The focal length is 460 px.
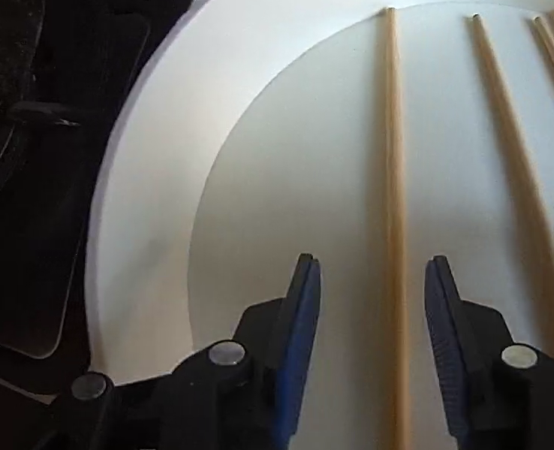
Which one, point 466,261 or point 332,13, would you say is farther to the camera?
point 332,13

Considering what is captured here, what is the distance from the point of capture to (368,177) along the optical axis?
174mm

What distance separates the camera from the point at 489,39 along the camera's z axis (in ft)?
0.599

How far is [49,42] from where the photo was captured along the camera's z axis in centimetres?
18.0

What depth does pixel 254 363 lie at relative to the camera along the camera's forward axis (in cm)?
8.7

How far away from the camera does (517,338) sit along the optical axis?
0.148m

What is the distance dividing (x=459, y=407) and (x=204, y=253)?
11.6 cm

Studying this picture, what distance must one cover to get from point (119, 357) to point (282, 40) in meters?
0.136

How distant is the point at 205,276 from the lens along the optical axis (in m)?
0.170

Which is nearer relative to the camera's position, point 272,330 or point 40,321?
point 272,330

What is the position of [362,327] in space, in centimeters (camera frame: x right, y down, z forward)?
(2.9, 3.6, 15.8)

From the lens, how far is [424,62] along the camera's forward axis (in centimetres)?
18.6

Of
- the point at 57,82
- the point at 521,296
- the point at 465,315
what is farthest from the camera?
the point at 57,82

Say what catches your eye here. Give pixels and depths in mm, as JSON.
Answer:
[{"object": "round cream plate", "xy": [149, 176], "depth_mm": 141}]

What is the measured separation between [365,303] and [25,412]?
6.74 inches

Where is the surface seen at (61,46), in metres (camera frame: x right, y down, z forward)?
(-0.102, -0.075, 0.182)

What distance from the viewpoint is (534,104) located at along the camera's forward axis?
0.174 metres

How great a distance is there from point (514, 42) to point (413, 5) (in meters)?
0.053
